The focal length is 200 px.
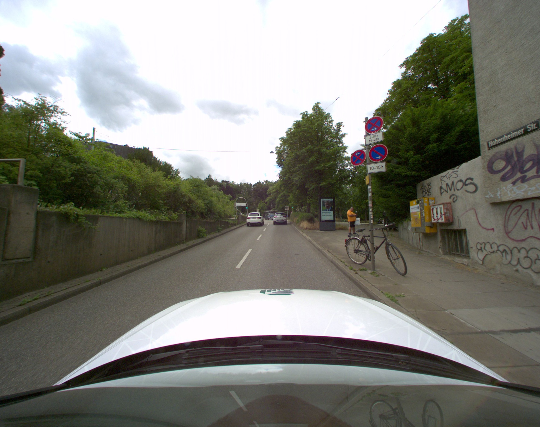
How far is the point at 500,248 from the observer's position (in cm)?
388

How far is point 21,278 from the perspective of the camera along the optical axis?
3528mm

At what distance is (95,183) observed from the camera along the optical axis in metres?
5.89

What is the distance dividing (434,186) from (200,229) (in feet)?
35.5

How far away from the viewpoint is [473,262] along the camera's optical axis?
178 inches

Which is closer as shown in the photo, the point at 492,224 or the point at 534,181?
the point at 534,181

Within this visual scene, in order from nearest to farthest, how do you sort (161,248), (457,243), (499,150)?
(499,150) → (457,243) → (161,248)

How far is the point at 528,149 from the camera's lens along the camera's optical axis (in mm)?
3380

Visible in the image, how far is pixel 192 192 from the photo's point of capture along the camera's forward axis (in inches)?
543

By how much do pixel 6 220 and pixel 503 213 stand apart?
28.7 ft

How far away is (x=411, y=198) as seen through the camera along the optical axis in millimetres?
7556

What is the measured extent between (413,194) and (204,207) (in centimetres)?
1092

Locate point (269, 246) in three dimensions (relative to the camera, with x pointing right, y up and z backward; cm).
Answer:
(-19, -159, -960)

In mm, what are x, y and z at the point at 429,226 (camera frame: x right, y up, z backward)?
(4493, -416, -5833)

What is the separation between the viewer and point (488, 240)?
4.10m

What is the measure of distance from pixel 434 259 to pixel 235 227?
16.5m

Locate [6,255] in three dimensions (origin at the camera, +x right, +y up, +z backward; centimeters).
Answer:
(-438, -70, -331)

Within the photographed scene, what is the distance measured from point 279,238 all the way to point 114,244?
8.45 meters

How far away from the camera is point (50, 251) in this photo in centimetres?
392

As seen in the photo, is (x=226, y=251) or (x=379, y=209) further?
(x=379, y=209)

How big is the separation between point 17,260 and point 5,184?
1649mm

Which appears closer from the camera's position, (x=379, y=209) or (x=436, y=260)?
(x=436, y=260)

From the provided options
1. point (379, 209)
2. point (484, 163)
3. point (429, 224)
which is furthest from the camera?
point (379, 209)
